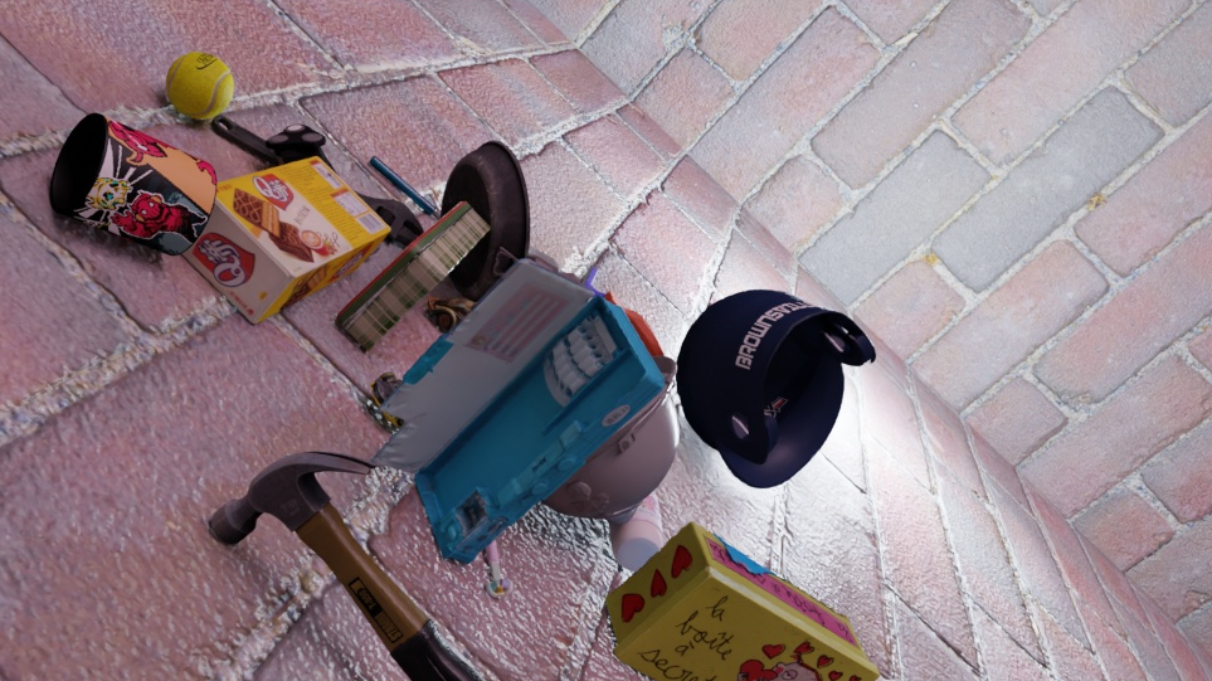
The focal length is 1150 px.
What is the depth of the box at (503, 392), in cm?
87.3
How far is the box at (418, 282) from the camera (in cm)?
112.4
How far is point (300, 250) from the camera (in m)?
1.02
